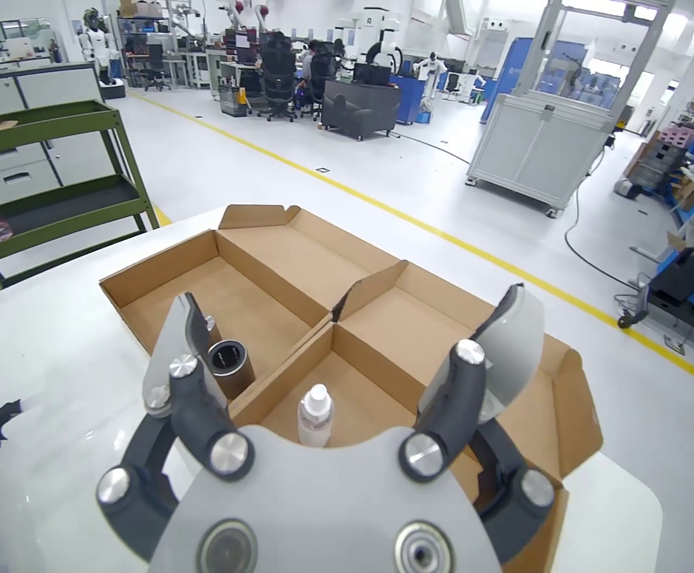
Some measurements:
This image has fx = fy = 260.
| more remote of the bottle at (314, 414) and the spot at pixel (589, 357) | the spot at pixel (589, 357) |
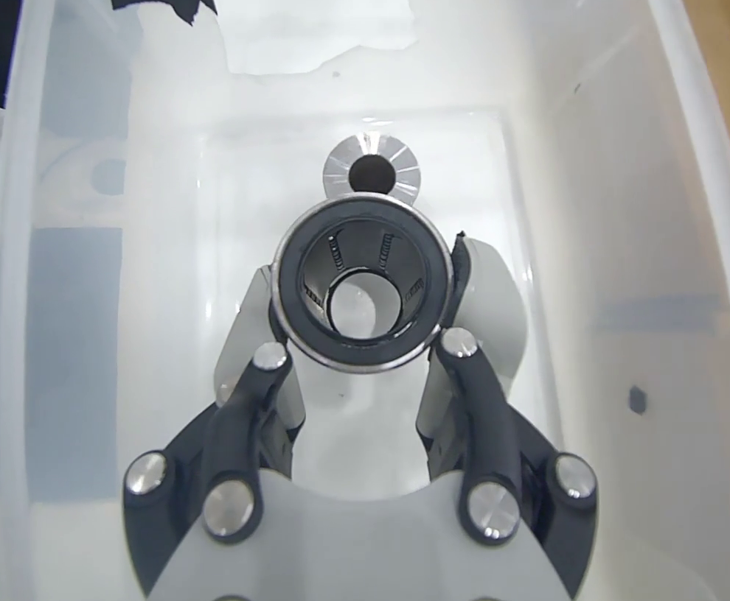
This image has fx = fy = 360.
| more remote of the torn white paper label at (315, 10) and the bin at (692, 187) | the torn white paper label |
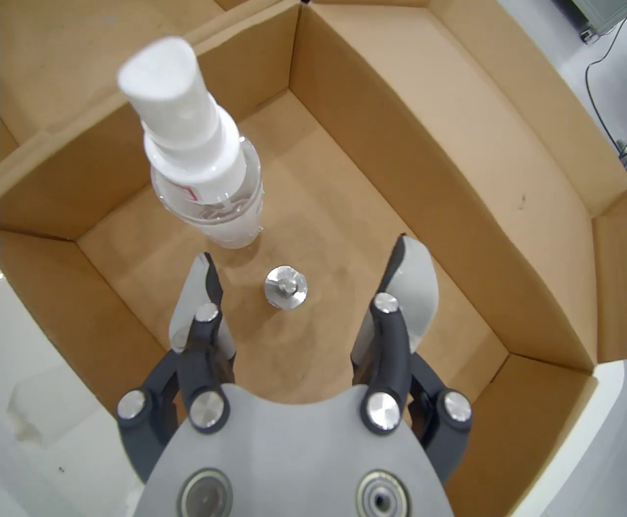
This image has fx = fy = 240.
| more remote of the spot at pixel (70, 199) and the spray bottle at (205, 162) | the spot at pixel (70, 199) |
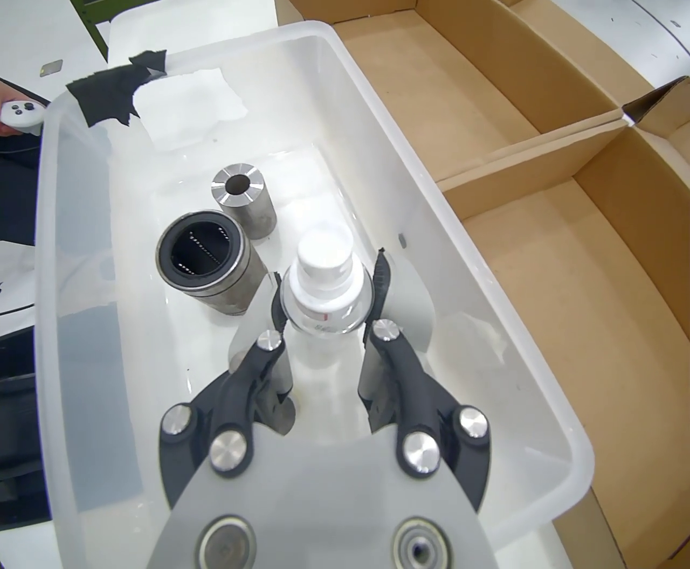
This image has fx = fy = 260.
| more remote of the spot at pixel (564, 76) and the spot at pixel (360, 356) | the spot at pixel (564, 76) |
